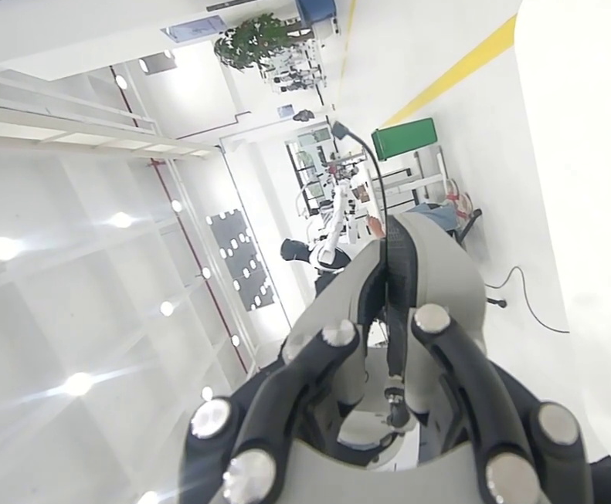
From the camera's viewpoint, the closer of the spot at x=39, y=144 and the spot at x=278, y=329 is the spot at x=39, y=144.
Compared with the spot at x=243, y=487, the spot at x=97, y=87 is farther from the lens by 6.48 metres.
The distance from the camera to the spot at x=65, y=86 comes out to 5.90 metres.
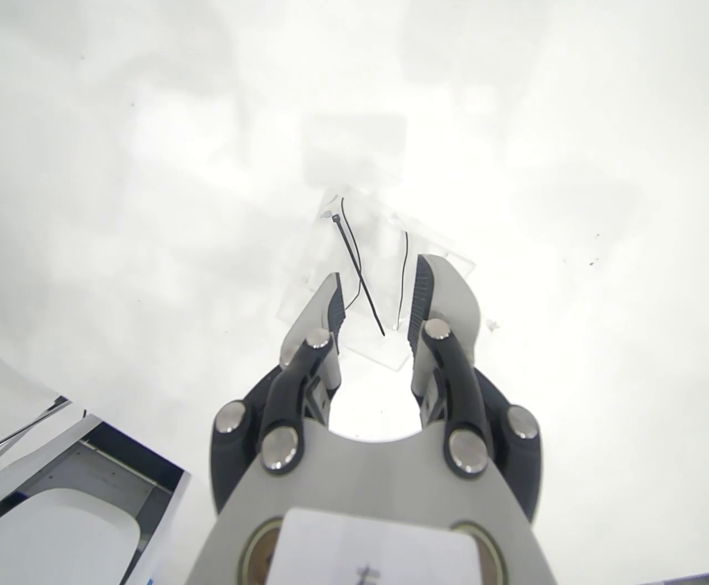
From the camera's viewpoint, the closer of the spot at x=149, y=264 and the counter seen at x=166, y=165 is the counter seen at x=166, y=165.
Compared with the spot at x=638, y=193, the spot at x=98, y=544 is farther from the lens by 0.14 metres.
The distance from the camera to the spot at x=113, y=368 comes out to 0.25 metres.
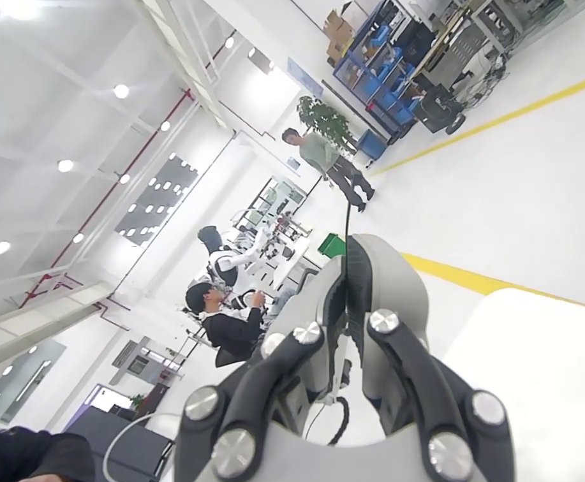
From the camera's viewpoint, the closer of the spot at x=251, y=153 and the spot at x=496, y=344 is the spot at x=496, y=344.
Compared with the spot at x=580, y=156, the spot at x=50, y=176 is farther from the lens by 4.32 metres.
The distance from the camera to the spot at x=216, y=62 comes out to 6.91 metres.
